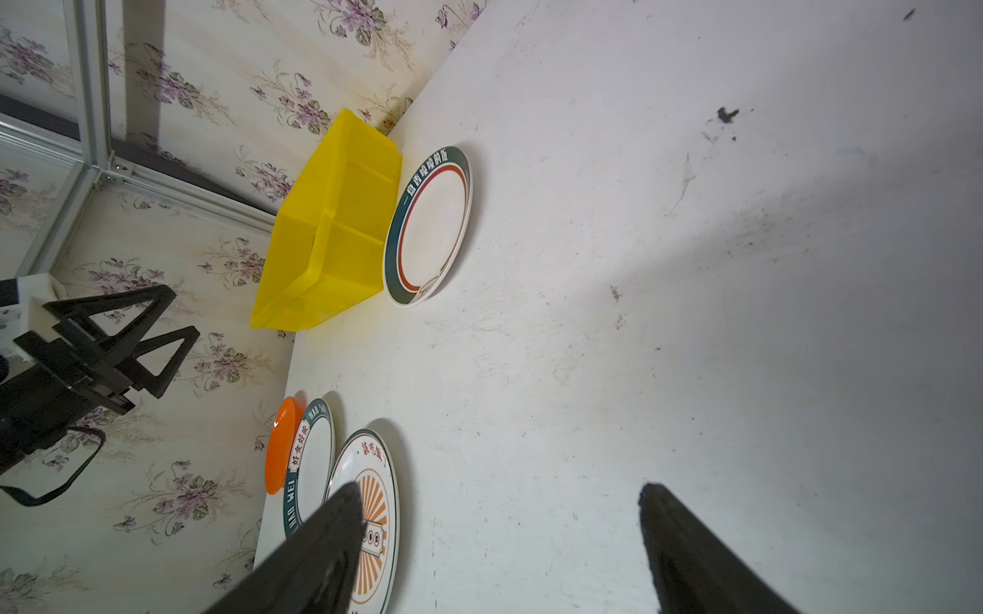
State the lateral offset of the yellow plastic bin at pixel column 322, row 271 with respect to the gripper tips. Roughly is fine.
left by 21 centimetres

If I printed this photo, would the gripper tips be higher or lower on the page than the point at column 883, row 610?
higher

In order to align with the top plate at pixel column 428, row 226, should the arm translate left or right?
left

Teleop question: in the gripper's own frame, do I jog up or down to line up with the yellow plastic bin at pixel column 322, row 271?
down

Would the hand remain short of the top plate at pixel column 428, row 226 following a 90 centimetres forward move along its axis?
no

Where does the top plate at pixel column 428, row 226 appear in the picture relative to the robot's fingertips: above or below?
above

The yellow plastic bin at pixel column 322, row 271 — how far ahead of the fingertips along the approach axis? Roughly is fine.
33 centimetres

